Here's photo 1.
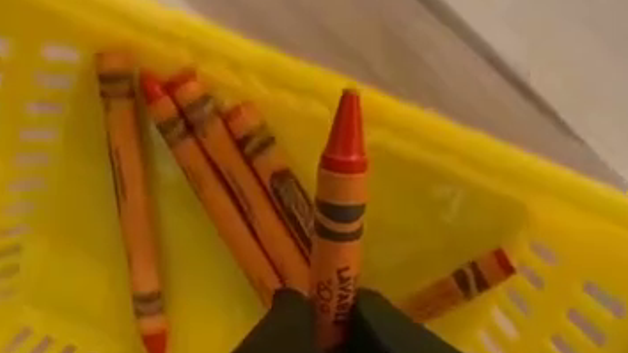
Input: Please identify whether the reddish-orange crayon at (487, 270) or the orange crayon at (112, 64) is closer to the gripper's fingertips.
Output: reddish-orange crayon
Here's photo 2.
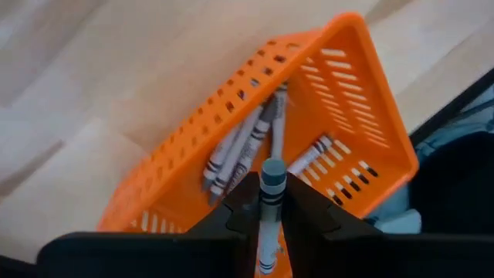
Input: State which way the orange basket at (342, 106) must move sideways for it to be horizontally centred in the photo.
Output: left
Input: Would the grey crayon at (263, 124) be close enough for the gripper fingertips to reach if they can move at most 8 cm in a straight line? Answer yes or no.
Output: Yes.
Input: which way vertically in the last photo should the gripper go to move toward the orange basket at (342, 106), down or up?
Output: up
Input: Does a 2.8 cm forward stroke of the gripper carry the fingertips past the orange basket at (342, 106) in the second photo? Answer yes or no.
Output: No.
